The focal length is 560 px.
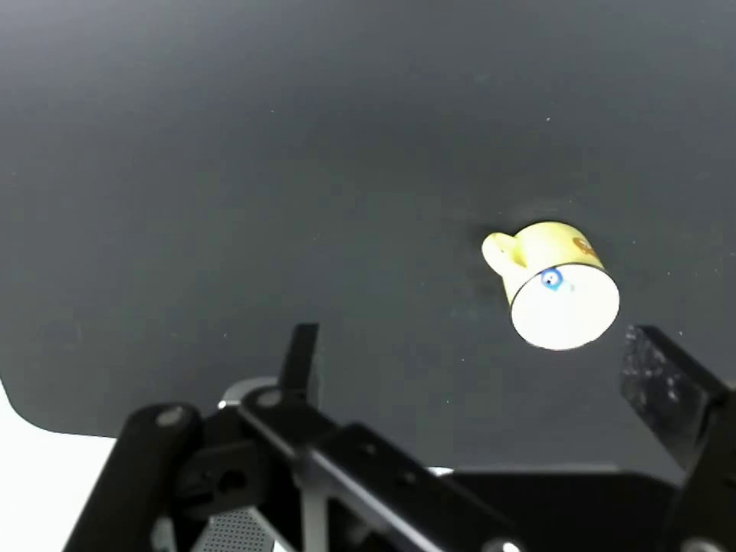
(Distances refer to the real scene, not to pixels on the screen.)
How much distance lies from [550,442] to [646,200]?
34.8 centimetres

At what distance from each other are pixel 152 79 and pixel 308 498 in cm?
46.4

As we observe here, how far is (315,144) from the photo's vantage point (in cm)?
50.6

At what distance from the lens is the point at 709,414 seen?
0.12m

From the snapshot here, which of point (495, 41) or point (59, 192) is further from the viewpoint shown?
point (59, 192)

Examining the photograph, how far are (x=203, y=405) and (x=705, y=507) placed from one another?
0.69m

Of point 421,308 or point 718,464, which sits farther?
point 421,308

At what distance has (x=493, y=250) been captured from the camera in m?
0.50

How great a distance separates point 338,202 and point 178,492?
0.46m

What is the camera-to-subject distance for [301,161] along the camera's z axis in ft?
1.69

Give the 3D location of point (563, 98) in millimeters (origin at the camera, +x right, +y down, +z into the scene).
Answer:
(166, -150, 477)

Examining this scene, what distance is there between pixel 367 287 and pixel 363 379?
0.14 meters

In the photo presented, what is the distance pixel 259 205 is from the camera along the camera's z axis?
54.2 centimetres

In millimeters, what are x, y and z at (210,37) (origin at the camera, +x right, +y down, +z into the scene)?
(-127, -193, 456)

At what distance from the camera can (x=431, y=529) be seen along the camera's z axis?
72mm

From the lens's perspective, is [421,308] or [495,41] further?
[421,308]

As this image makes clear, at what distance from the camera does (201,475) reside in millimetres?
110

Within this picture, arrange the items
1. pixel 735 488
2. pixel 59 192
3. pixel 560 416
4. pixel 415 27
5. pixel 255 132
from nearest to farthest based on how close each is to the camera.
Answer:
pixel 735 488
pixel 415 27
pixel 255 132
pixel 59 192
pixel 560 416

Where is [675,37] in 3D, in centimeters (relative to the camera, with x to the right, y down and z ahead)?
(24.4, -19.0, 44.7)

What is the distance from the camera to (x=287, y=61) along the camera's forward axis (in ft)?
1.53

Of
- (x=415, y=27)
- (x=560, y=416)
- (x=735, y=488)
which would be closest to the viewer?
(x=735, y=488)

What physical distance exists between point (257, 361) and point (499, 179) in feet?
1.13

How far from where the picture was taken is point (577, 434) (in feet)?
2.34
